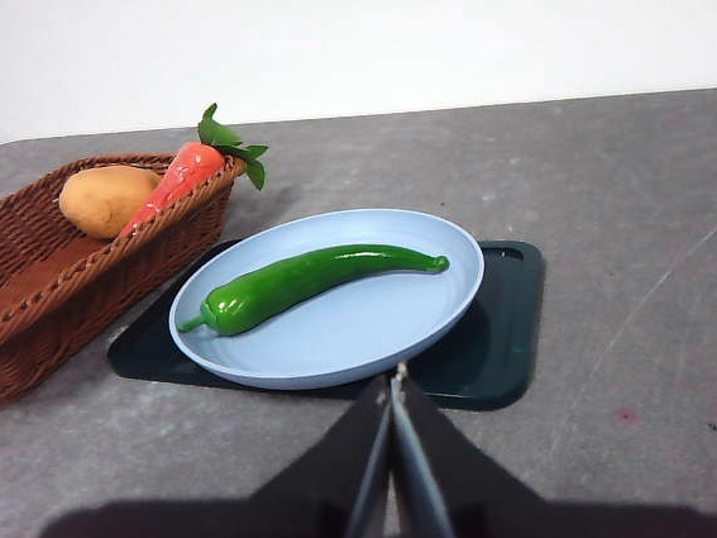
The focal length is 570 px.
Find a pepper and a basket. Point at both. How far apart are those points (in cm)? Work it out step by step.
Pepper: pixel (237, 306), depth ≈ 35.3 cm
Basket: pixel (55, 285), depth ≈ 33.9 cm
Difference across the image ≈ 10.4 cm
Depth difference = 35.3 − 33.9 = 1.4 cm
Total distance = √(difference across the image² + depth difference²) = √(10.4² + 1.4²) = 10.5 cm
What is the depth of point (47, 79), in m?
0.825
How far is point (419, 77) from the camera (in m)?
0.710
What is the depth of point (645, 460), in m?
0.251
